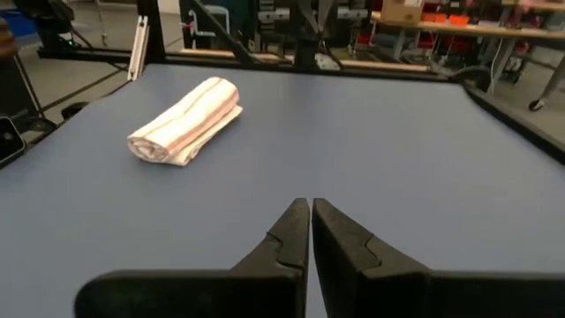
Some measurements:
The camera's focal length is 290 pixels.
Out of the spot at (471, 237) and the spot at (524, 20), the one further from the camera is the spot at (524, 20).
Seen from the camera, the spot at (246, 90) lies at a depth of 582mm.
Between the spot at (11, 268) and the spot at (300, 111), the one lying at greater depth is the spot at (300, 111).
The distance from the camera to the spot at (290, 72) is 689mm.
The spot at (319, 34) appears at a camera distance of 447mm.
